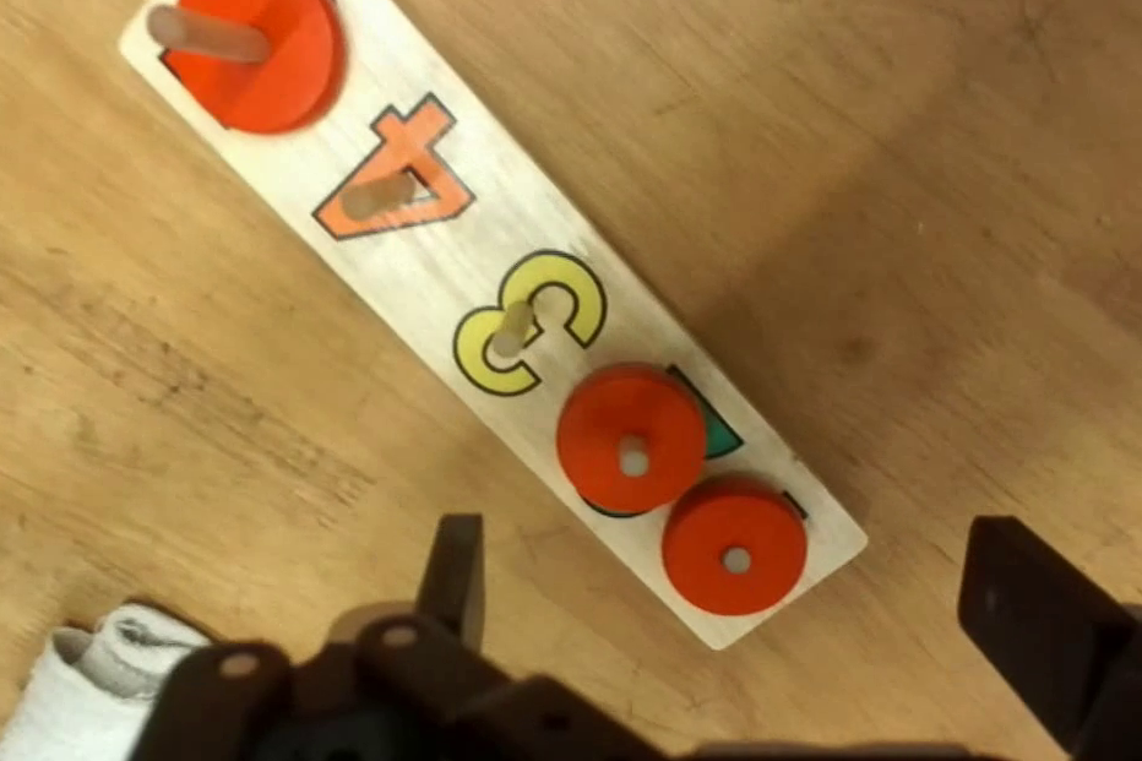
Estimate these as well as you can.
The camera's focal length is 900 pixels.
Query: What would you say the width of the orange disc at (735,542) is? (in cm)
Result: Around 3.6 cm.
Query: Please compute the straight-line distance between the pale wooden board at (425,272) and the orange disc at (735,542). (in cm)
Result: Around 10.3 cm.
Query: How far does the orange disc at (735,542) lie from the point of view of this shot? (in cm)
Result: Around 22.5 cm.
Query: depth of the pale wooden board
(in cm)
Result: Around 22.7 cm.
